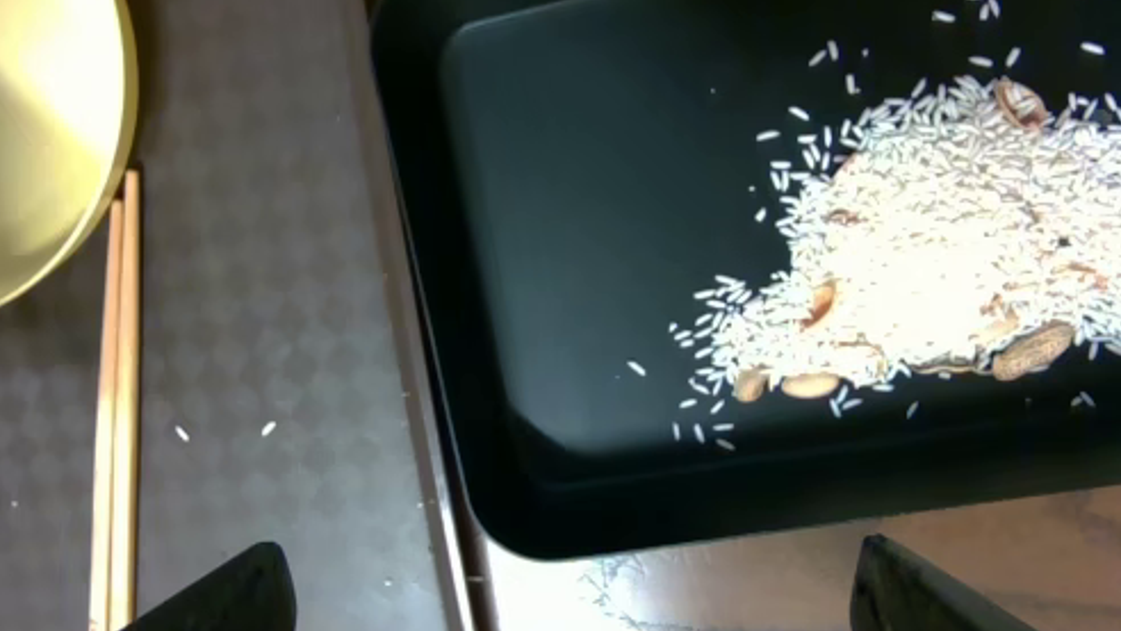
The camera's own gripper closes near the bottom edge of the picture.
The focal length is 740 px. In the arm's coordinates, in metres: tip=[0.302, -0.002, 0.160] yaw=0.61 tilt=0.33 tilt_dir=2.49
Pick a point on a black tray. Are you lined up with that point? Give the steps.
Black tray: pixel (593, 53)
Going straight down, the gripper lands at: (611, 379)
Offset right in the image ≈ -0.007 m
Offset up in the image ≈ 0.111 m
Image right, in the arm's axes = (cos(yaw), sin(yaw)) = (cos(0.61), sin(0.61)) = (0.820, 0.573)
Image up, in the arm's axes = (-sin(yaw), cos(yaw)) = (-0.573, 0.820)
Move = offset right × image right + offset up × image up = -0.007 × (0.820, 0.573) + 0.111 × (-0.573, 0.820) = (-0.069, 0.087) m
Goal = tip + move = (0.302, -0.002) + (-0.069, 0.087) = (0.233, 0.085) m
Distance to move = √((-0.069)² + 0.087²) = 0.111 m
Lined up (within 0.02 m)? 0.111 ≥ 0.02, so no
